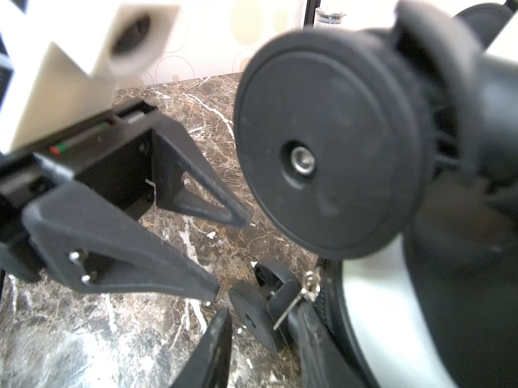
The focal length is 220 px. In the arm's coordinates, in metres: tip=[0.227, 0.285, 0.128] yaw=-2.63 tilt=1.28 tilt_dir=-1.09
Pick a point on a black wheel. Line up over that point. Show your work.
Black wheel: at (266, 338)
Going straight down, the gripper lands at: (254, 372)
Gap right in the image ≈ 0.007 m
Gap up in the image ≈ 0.013 m
Image right, in the arm's axes = (cos(yaw), sin(yaw)) = (cos(-2.63), sin(-2.63)) = (-0.872, -0.490)
Image up, in the arm's axes = (-sin(yaw), cos(yaw)) = (0.490, -0.872)
Move = gap right × image right + gap up × image up = 0.007 × (-0.872, -0.490) + 0.013 × (0.490, -0.872) = (0.000, -0.015) m
Goal = tip + move = (0.227, 0.285) + (0.000, -0.015) = (0.227, 0.270) m
Distance to move = √(0.000² + (-0.015)²) = 0.015 m
Lined up to begin with (within 0.02 m)? 0.015 < 0.02, so yes
